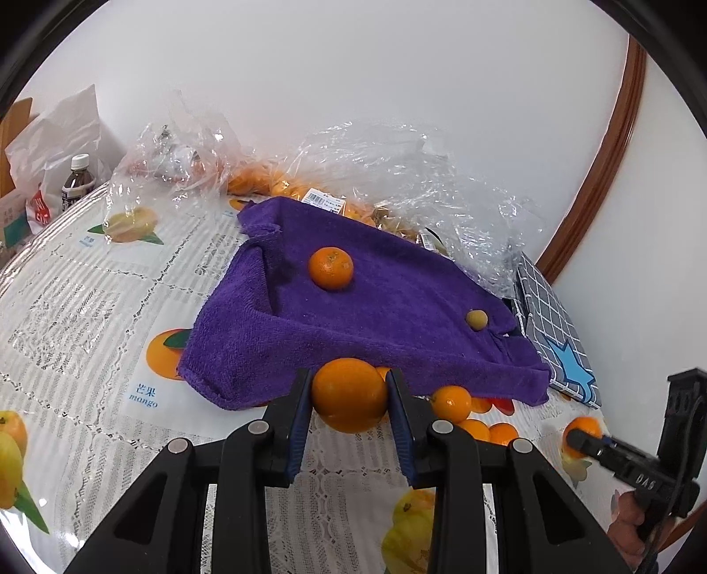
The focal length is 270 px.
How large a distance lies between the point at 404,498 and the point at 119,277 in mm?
250

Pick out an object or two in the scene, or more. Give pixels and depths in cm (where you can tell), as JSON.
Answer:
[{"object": "smaller mandarin", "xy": [450, 403], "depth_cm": 17.5}, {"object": "blue star", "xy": [572, 366], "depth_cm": 35.4}, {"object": "purple towel", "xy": [376, 317], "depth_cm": 24.9}, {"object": "fruit-printed tablecloth", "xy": [89, 299]}, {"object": "small yellow-green fruit", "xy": [478, 319], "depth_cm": 30.6}, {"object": "dark bottle", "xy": [77, 183]}]

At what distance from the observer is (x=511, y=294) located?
1.194 ft

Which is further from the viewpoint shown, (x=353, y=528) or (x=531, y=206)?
(x=531, y=206)

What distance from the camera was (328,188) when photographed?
385 mm

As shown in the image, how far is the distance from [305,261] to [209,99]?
37.3 cm

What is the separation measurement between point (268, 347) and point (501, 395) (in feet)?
0.765

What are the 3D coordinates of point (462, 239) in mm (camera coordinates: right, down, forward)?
(186, -109, 408)

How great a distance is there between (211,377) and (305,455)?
0.066 meters

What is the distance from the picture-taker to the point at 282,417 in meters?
0.083

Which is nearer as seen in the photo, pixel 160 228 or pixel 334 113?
pixel 160 228

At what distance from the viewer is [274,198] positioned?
28.2cm

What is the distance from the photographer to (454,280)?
0.376 meters

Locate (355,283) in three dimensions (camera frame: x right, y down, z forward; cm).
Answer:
(0.6, -2.3, 27.7)

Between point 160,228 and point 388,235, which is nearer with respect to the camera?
point 160,228

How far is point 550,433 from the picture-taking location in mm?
227

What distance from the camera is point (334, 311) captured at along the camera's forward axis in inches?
8.99

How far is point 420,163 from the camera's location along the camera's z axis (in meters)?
0.418
